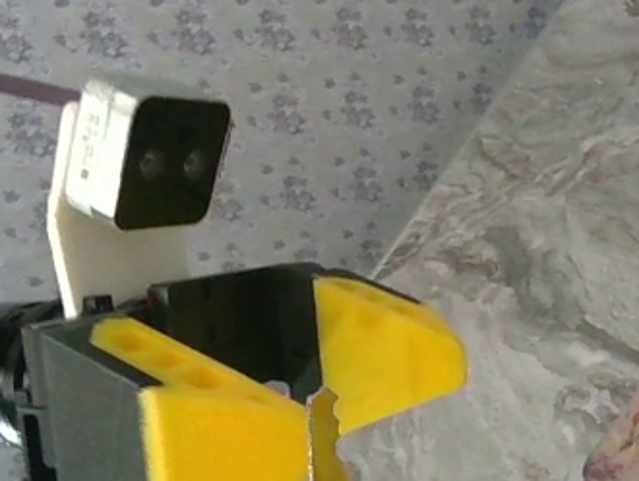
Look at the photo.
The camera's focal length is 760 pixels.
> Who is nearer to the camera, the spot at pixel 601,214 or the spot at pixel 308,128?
spot at pixel 601,214
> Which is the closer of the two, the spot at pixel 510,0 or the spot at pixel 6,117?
spot at pixel 6,117
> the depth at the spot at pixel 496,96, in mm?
934
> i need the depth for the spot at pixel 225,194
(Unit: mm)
817
